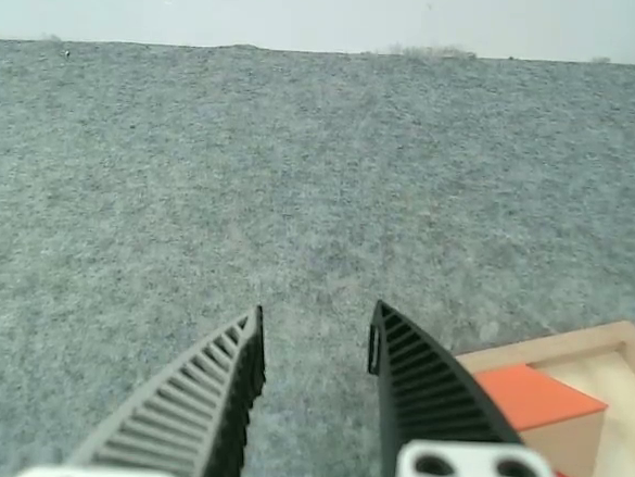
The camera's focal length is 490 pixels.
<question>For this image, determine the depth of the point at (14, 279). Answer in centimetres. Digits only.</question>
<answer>21.7</answer>
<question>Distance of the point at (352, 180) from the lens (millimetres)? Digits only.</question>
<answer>269</answer>
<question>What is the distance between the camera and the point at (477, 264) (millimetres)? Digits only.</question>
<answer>229</answer>
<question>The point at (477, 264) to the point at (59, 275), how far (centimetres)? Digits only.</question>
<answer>19.0</answer>
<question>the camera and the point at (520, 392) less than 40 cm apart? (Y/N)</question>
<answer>Y</answer>
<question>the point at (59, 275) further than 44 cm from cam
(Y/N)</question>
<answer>N</answer>
